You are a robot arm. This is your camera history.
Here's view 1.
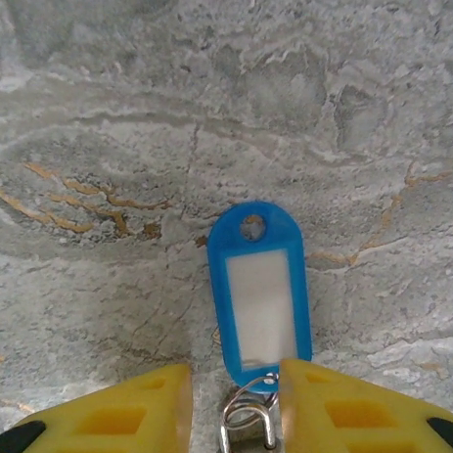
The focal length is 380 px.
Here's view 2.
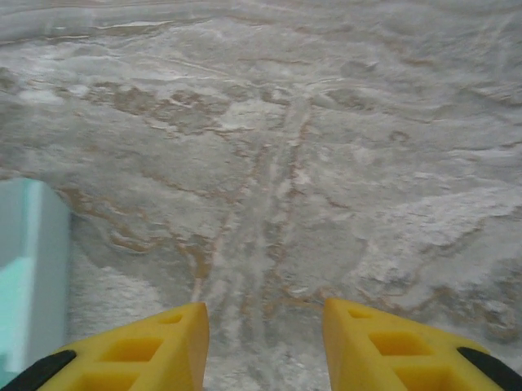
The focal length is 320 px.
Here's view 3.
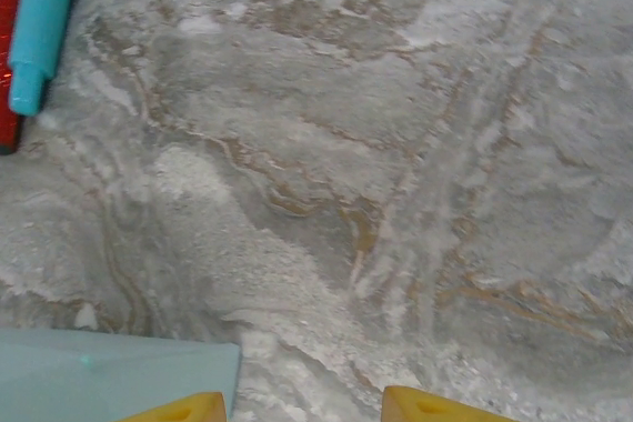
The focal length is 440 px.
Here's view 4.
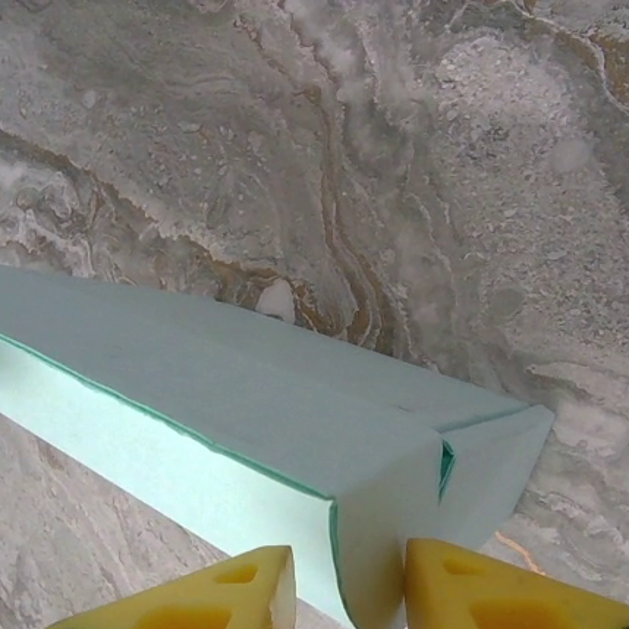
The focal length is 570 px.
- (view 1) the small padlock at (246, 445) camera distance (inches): 4
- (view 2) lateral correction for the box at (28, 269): left
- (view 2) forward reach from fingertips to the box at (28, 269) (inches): 2
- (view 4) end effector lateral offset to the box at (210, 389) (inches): left by 1
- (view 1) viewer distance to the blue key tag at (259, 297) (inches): 4
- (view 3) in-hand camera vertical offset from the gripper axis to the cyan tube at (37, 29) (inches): up by 3
